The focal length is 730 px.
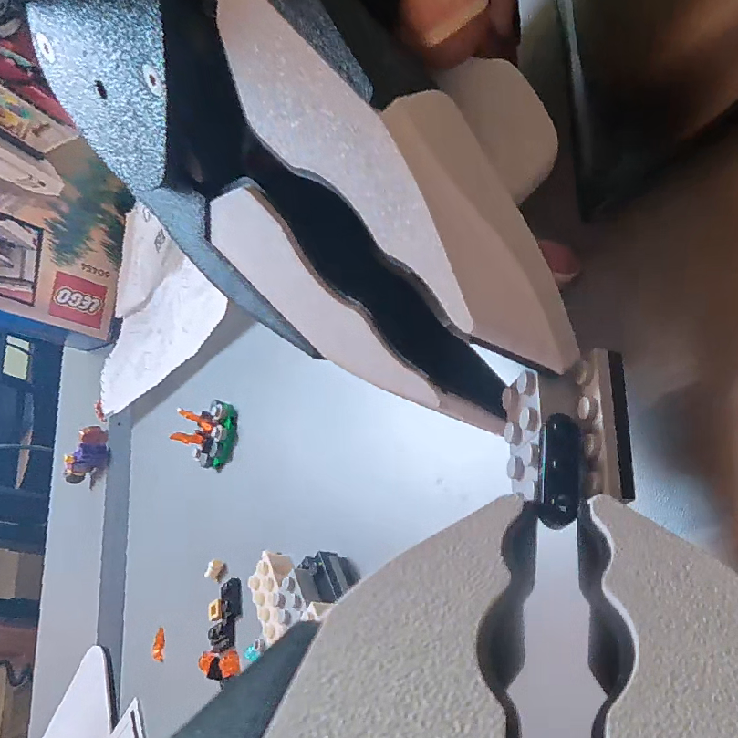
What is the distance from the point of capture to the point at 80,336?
60.4 cm

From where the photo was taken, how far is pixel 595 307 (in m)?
0.192

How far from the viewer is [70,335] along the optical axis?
0.611 metres

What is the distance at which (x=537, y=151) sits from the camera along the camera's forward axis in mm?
172

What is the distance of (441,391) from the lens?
6.62 inches

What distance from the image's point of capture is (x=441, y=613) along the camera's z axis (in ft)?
0.305

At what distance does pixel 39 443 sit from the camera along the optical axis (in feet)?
6.932

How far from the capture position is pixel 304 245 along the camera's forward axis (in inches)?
7.30

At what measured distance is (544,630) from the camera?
17.2 cm
